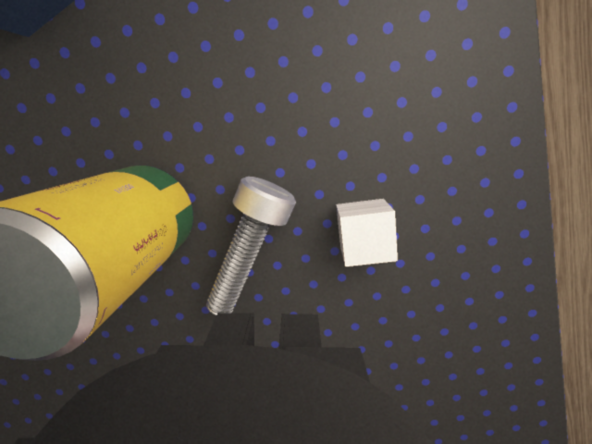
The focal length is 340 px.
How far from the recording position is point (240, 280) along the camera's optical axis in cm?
22.9

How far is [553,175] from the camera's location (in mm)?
1057

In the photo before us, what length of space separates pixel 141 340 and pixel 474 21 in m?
0.329

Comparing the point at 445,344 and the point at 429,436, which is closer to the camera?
the point at 445,344

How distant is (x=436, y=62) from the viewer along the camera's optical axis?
20.8 cm

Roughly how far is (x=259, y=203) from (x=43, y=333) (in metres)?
0.116

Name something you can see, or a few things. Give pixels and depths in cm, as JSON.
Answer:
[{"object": "block", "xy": [367, 232], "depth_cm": 20.8}, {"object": "can", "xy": [82, 254], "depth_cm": 12.7}, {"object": "bolt", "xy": [249, 237], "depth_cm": 21.9}]

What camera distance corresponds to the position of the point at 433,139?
0.222 m

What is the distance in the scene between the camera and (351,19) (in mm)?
203

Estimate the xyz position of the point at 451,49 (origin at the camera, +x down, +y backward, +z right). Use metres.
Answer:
(-0.106, -0.206, 0.095)

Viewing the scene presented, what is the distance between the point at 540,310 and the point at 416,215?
125mm

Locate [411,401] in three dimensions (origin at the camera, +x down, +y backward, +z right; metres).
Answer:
(0.152, -0.285, 0.098)

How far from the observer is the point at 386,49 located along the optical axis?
20.7 cm

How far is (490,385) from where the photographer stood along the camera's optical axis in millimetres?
277

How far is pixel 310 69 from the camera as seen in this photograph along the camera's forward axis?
0.212m

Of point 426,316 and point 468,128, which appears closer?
point 468,128

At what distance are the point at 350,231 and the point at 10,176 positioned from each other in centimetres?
24.2

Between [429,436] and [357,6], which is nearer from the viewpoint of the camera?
[357,6]
